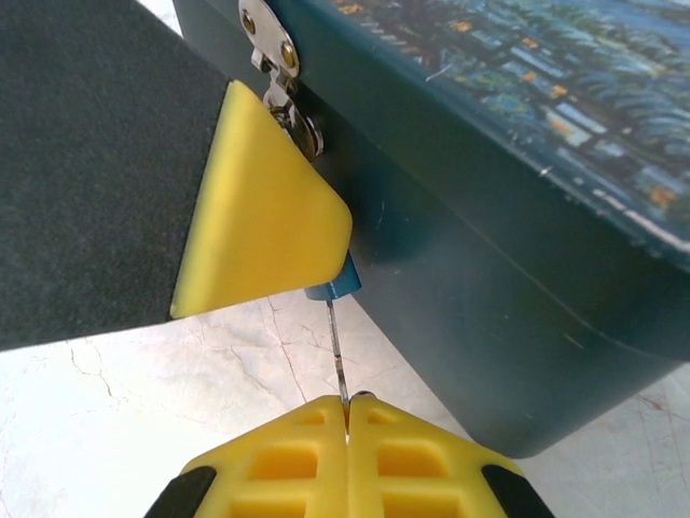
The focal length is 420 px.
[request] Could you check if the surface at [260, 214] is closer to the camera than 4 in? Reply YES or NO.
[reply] YES
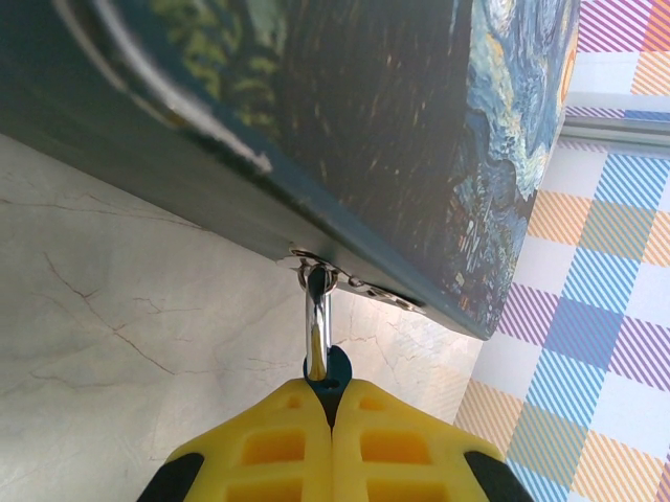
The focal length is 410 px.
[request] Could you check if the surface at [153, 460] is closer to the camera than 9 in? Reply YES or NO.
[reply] YES
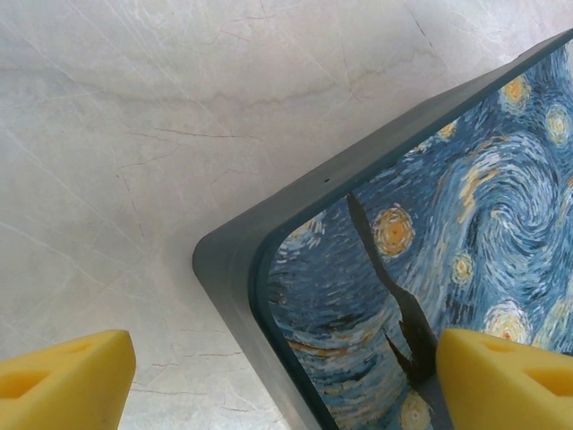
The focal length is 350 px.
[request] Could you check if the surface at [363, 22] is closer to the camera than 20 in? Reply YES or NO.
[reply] YES
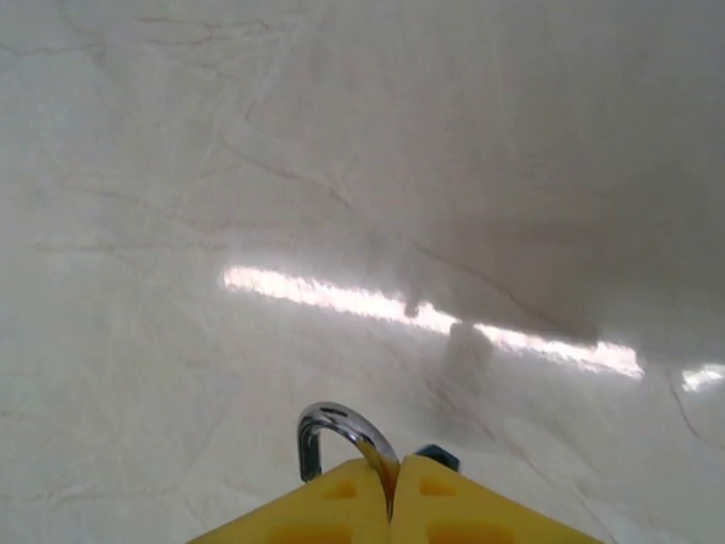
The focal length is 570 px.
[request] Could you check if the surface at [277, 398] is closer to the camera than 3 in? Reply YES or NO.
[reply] NO
